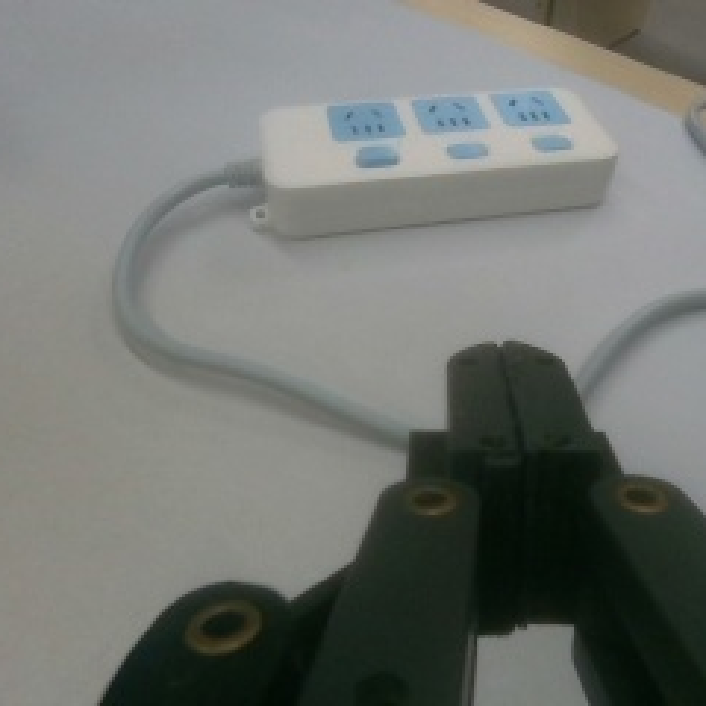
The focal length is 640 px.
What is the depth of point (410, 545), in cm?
6.5
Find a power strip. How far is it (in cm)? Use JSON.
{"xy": [395, 163], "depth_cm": 28.5}
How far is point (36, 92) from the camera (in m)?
0.368
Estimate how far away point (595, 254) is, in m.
0.298
